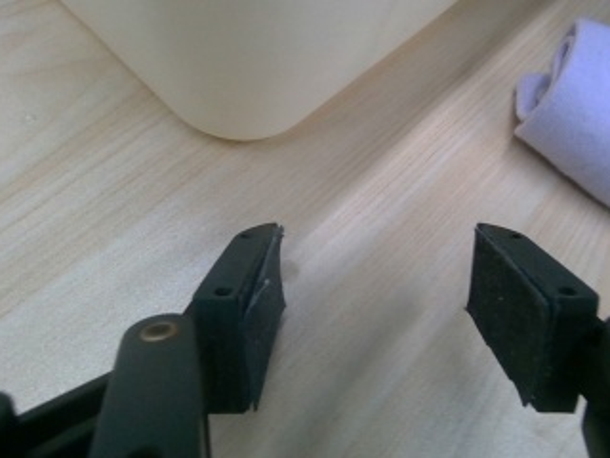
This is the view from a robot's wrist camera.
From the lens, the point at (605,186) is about 12.9 cm away.
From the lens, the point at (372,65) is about 14.7 cm away.
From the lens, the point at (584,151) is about 12.5 cm away.
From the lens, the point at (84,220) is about 11.5 cm away.
